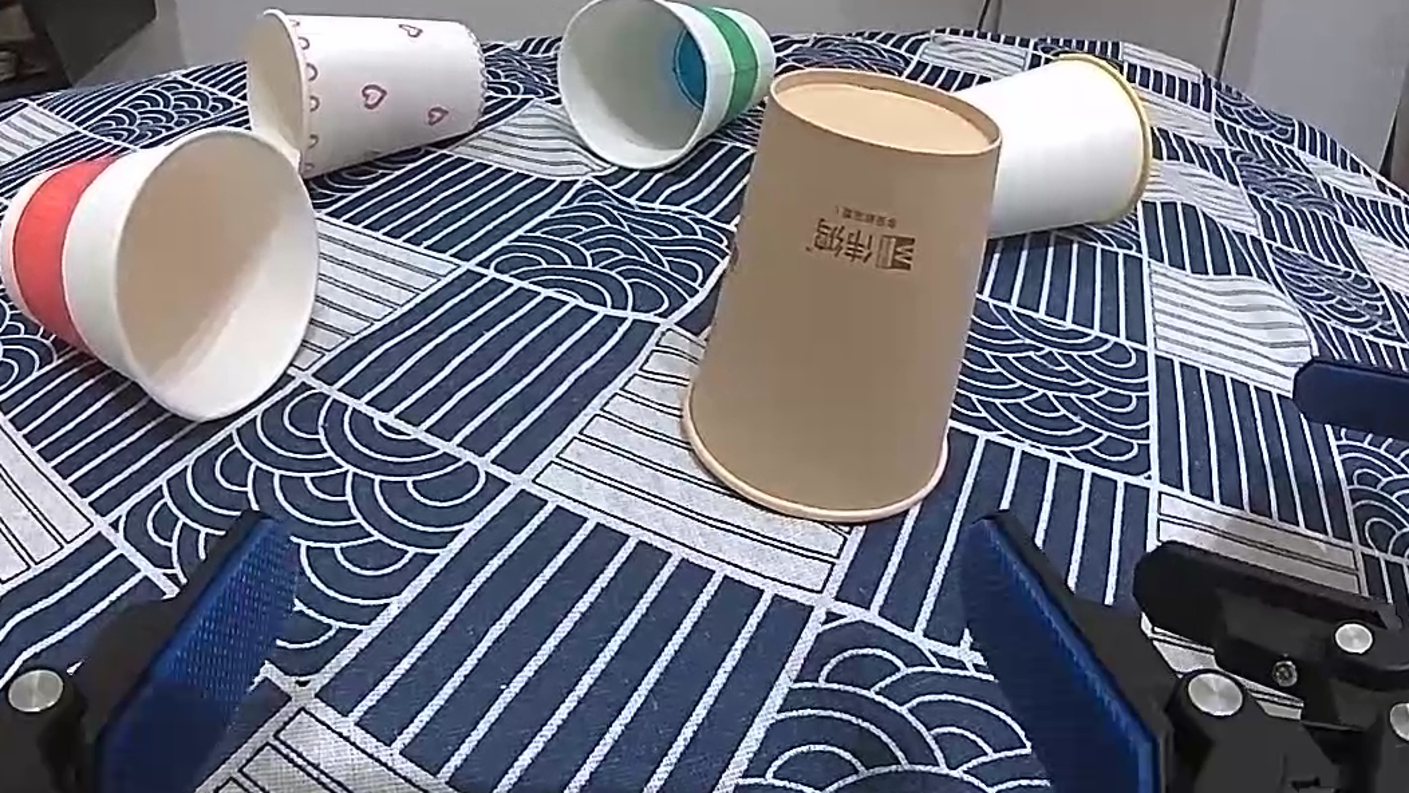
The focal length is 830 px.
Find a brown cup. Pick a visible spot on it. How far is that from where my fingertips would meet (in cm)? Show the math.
Where the fingertips would meet: pixel (619, 503), depth ≈ 13.1 cm
Brown cup: pixel (840, 300), depth ≈ 15.8 cm
Ahead = object depth − fingertip depth = 15.8 − 13.1 = 2.7 cm
Right of the fingertips ≈ 4.3 cm
Down from the fingertips ≈ -3.2 cm
Distance = √(ahead² + right² + down²) = √(2.7² + 4.3² + (-3.2)²) = 6.0 cm
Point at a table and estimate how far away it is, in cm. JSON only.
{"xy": [492, 756], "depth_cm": 13.0}
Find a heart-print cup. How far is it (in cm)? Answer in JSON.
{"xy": [371, 86], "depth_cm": 30.7}
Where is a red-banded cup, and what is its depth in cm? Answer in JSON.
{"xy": [157, 267], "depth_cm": 18.1}
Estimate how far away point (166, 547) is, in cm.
16.4
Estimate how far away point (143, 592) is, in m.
0.151
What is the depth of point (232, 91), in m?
0.430
